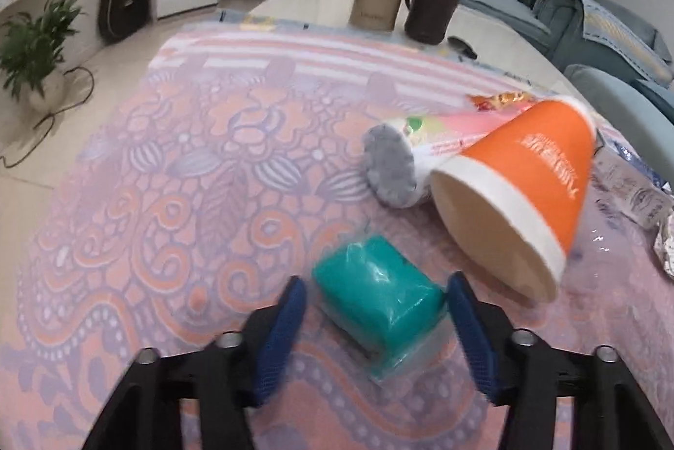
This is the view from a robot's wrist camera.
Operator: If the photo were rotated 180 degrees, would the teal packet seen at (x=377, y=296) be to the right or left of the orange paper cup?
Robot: right
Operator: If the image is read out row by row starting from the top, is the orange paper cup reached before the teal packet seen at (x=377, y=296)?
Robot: yes
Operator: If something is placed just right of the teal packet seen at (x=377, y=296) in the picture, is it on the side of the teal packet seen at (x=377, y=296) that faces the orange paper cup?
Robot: yes
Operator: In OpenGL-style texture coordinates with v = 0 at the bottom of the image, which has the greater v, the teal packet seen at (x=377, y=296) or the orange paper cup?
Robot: the orange paper cup
